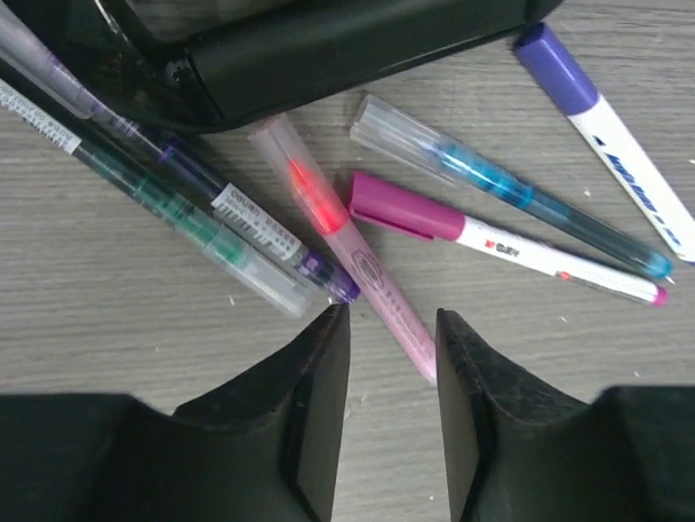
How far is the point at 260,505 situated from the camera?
0.062m

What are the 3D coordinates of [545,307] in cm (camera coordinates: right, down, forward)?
(8.2, 1.9, 19.7)

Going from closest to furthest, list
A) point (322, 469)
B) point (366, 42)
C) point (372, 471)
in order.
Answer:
point (322, 469) → point (366, 42) → point (372, 471)

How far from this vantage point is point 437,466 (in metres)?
0.230

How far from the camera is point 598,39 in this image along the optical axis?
15.3 centimetres

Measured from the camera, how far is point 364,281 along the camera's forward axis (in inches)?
6.72

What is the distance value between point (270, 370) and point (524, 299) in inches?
5.14

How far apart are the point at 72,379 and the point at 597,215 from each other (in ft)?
0.666

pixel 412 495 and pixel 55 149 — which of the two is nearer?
pixel 55 149

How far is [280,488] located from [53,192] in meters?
0.131

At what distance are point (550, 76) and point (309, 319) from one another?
117 mm

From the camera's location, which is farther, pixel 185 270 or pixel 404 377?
pixel 404 377

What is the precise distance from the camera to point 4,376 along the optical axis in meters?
0.182

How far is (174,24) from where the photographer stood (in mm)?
140

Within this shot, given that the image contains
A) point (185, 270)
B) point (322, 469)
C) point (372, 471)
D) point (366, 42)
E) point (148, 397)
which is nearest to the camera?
point (322, 469)

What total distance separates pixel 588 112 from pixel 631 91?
24 mm

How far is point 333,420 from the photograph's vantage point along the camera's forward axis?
0.113 meters

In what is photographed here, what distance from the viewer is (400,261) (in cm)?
18.0

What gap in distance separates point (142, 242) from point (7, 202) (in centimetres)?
3.8

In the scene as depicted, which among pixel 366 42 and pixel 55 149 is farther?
pixel 55 149

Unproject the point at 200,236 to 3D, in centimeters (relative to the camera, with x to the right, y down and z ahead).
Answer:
(-4.5, -0.8, 15.8)

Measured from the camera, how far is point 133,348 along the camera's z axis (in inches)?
7.21

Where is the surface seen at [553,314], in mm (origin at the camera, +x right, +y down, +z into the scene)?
(87, 22, 199)
